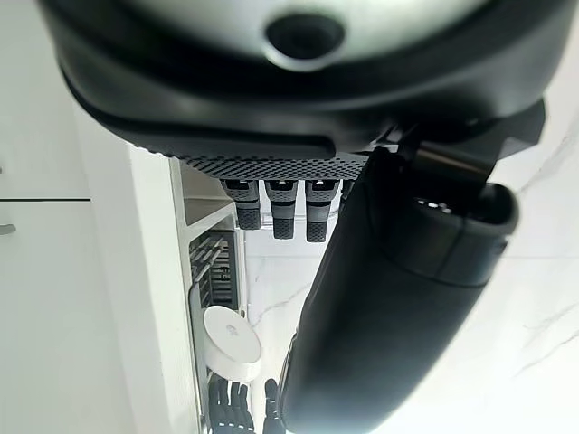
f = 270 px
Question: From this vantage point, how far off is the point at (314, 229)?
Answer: The camera sees the point at (314, 229) at a depth of 7.4 inches.

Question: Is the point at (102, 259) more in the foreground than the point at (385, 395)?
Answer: no

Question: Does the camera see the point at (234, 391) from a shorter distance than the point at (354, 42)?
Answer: no

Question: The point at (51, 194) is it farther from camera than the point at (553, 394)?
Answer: no

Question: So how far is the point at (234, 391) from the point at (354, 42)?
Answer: The point at (234, 391) and the point at (354, 42) are 21.6 inches apart.

